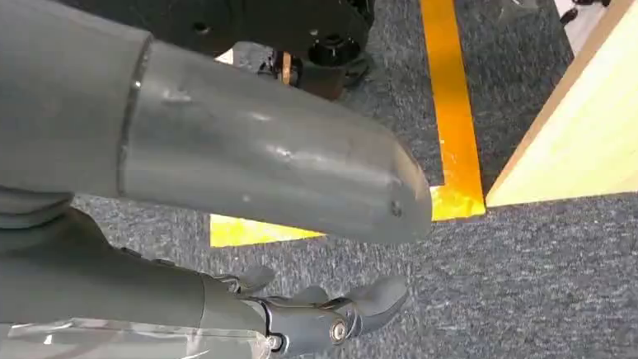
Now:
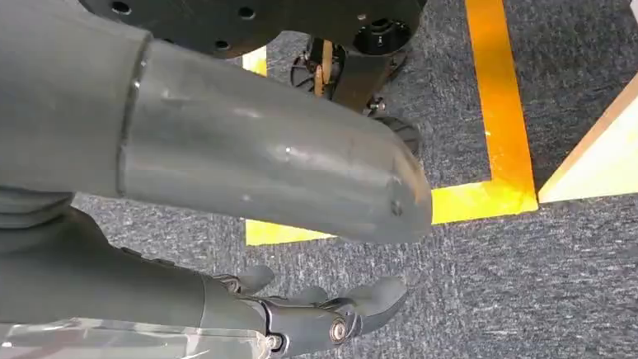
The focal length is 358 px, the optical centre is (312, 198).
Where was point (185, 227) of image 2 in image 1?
[148, 229]
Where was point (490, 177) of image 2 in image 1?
[443, 182]
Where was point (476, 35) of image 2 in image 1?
[432, 49]
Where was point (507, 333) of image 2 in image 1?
[456, 329]
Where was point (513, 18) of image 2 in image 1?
[465, 35]
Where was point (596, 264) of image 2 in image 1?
[534, 263]
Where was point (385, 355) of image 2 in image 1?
[344, 352]
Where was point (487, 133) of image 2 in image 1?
[441, 141]
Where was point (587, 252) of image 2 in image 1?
[527, 253]
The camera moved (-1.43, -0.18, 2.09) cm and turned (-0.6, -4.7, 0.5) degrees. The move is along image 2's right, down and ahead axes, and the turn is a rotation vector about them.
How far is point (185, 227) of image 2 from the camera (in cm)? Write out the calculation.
In image 1: (148, 229)
Lens distortion: small
With the camera's turn undone = (148, 229) rotated by (0.6, 4.7, -0.5) degrees = (183, 226)
Disparity in x = 183 - 185 = -2 px, too small to triangulate
Depth by eye: about 82.5 cm
